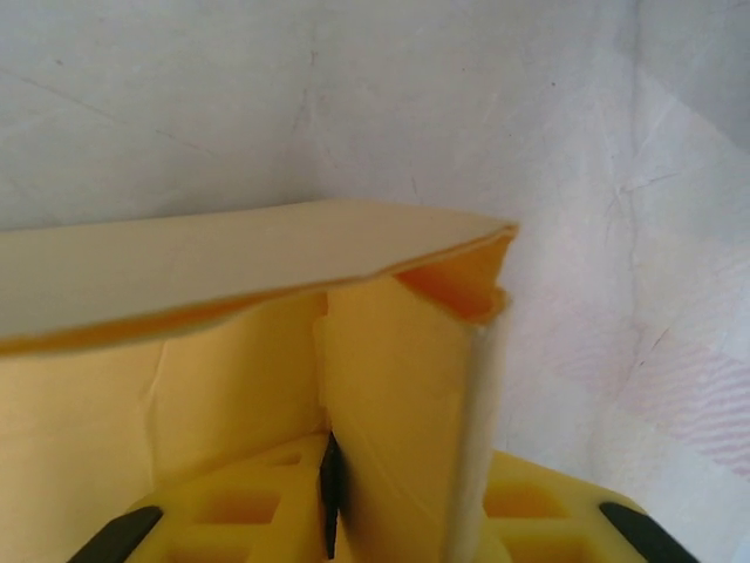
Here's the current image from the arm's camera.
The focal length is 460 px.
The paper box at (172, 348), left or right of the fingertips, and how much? Left 32 millimeters.
